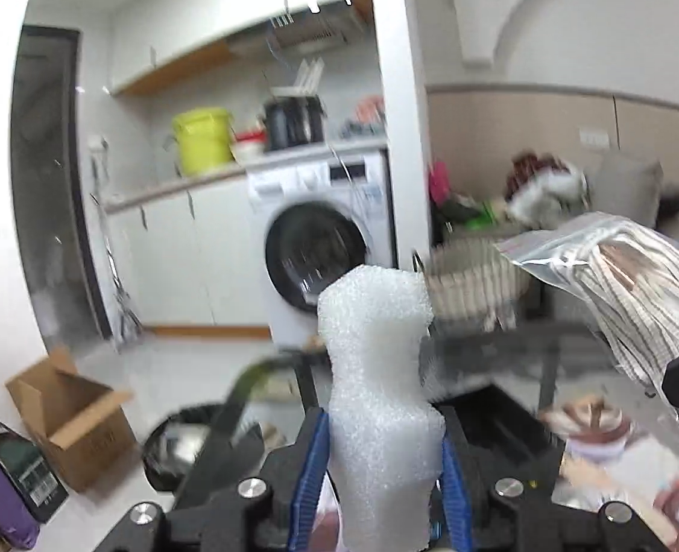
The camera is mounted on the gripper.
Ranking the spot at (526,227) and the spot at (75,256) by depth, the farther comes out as the spot at (75,256).
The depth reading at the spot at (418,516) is 9cm.
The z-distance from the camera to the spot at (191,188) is 173cm.
